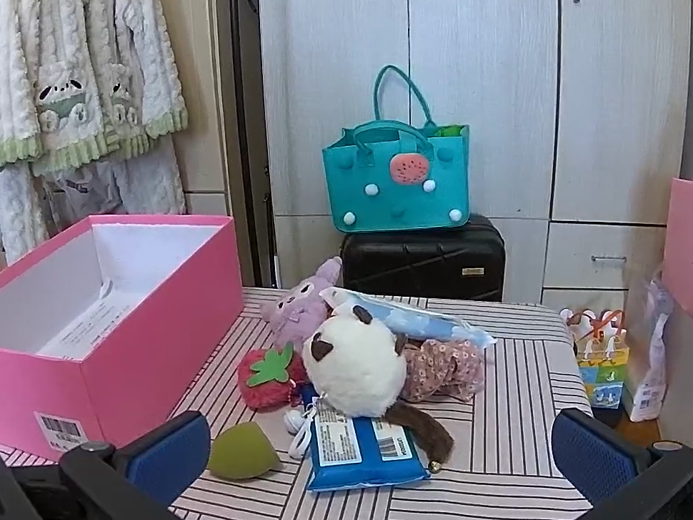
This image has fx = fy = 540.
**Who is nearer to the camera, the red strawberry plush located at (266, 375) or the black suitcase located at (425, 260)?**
red strawberry plush

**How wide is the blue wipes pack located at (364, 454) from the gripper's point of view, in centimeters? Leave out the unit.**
8.1

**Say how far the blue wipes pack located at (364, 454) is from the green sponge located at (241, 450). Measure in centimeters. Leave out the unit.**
8.7

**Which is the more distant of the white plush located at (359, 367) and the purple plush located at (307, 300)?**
purple plush

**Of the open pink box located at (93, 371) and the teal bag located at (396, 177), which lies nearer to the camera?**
open pink box

